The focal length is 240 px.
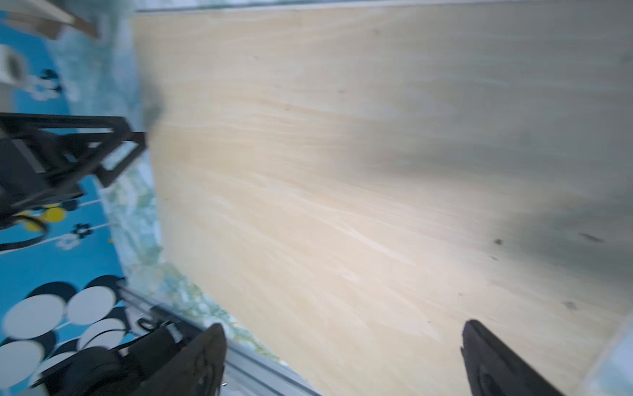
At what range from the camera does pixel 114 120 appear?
0.255 meters

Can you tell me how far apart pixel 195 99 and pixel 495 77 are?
248 millimetres

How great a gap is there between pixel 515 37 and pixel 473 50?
0.052 ft

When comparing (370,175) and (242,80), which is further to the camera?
(242,80)

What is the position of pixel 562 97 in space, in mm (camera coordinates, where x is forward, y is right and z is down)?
(91, 102, -39)

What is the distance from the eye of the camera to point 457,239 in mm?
128

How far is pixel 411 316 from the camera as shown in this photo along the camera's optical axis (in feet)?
0.507

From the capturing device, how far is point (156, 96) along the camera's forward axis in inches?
11.48

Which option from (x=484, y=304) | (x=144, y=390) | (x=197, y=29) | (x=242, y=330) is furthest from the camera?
(x=242, y=330)

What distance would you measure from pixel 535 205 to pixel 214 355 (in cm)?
15.2

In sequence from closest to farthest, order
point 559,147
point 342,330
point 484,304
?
point 559,147, point 484,304, point 342,330

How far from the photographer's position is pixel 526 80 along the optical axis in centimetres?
9.7

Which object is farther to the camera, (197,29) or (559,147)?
(197,29)

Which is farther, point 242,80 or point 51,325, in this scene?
point 51,325

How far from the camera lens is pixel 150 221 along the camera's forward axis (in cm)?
40.0

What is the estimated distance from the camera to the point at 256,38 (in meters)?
0.185

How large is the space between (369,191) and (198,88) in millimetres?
194

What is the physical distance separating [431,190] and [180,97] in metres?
0.259

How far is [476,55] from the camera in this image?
0.349ft

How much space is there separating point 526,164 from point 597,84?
3.5 centimetres

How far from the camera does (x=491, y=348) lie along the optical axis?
0.069 metres

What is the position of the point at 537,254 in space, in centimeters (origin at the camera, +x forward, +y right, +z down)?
(10.7, 10.7, 2.5)

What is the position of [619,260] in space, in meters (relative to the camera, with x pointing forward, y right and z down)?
(0.091, 0.128, 0.025)
